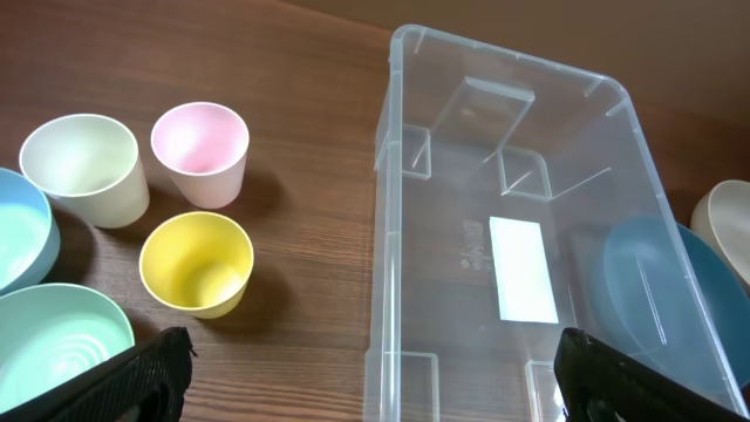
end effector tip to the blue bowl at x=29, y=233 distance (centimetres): 38
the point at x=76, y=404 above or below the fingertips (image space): below
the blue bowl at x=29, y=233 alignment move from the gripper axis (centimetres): left 30, down 9
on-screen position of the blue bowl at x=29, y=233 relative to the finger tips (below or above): above
